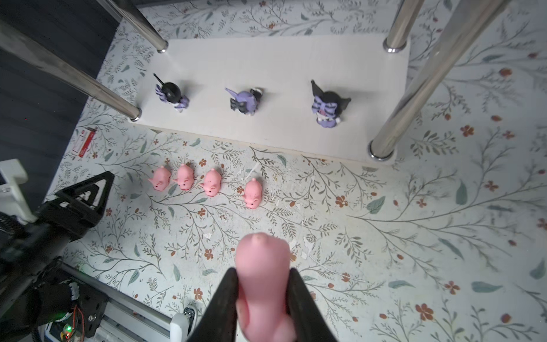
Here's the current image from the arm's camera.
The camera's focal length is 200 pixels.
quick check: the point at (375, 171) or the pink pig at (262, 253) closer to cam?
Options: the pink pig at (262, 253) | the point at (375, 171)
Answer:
the pink pig at (262, 253)
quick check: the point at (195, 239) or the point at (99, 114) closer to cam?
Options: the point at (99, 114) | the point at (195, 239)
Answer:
the point at (195, 239)
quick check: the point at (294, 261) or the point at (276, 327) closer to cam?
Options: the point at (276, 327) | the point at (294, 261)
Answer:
the point at (276, 327)
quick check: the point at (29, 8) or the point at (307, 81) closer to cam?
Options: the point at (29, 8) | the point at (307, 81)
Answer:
the point at (307, 81)
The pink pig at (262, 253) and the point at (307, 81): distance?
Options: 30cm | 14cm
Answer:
30cm
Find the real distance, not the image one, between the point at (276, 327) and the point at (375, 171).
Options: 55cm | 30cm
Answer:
30cm
